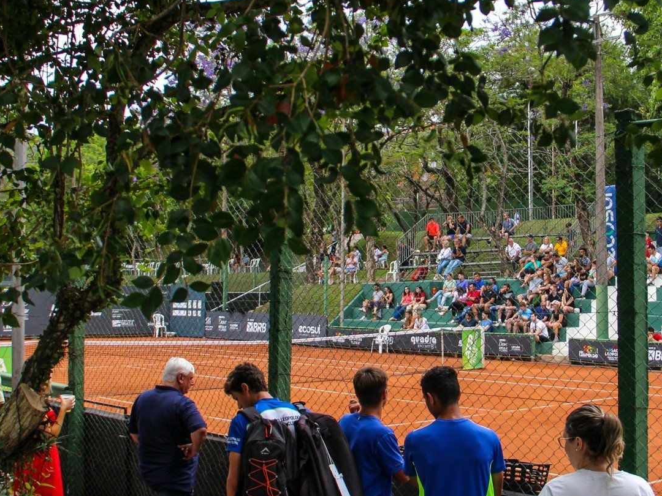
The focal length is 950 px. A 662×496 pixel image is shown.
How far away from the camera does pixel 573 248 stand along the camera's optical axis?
31.5 ft

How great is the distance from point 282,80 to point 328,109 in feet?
0.76

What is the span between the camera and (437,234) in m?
10.7

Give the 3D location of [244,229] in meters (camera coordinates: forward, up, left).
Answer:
(2.10, 0.04, 0.19)

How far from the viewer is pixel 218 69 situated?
3.44m

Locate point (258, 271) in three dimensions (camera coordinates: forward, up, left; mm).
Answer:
(18342, -460, 1363)

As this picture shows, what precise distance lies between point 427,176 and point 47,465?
11086 mm

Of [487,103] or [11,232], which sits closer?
[487,103]

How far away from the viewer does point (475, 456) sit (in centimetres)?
478

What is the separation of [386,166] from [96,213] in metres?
6.88

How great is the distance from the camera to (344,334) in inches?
877

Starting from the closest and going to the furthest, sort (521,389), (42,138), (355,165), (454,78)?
(355,165), (454,78), (42,138), (521,389)

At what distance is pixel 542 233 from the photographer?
29.4ft

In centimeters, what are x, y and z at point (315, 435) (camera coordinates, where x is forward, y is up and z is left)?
(510, -101, 8)

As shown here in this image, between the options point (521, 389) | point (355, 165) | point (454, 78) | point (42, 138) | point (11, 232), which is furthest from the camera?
point (521, 389)

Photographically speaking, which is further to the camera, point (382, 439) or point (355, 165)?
point (382, 439)

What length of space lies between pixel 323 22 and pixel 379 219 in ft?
2.84

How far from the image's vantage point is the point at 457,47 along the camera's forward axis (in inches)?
124

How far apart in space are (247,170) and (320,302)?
11.1 m

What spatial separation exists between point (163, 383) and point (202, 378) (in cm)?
1705

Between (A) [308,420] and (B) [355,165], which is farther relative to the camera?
(A) [308,420]

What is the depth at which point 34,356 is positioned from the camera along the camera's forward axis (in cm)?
344

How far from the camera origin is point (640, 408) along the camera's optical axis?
473 cm
